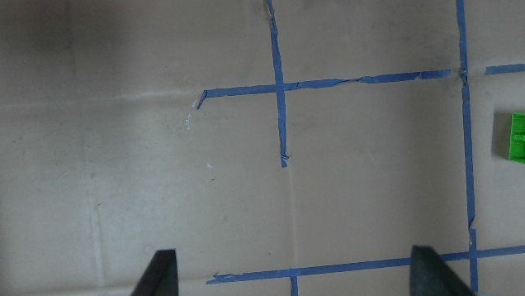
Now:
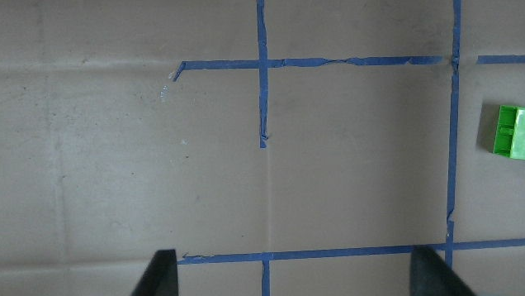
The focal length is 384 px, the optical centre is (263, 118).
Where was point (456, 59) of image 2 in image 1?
[465, 72]
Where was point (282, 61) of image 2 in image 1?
[297, 84]
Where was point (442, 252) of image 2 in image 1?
[467, 260]
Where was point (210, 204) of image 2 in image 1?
[236, 224]
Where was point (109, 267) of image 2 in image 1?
hidden
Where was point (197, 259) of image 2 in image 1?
[228, 277]
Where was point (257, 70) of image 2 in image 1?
[274, 94]
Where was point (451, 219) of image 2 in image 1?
[472, 227]
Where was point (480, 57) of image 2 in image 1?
[487, 68]
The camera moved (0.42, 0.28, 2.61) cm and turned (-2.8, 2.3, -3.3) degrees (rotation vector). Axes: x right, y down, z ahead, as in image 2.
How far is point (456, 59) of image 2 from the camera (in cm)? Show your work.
Match in image 1: (465, 72)
Lens distortion: small
With the camera's turn undone = (465, 72) rotated by (2.8, -2.3, 3.3) degrees = (450, 65)
Shift in x = 450 - 456 = -6 px, too small to triangulate
Depth ≈ 47.4 cm
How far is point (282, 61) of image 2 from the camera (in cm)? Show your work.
Match in image 1: (297, 84)
Lens distortion: small
With the camera's turn undone = (297, 84) rotated by (2.8, -2.3, 3.3) degrees = (284, 67)
Shift in y = 67 - 61 = 6 px, too small to triangulate
Depth ≈ 46.0 cm
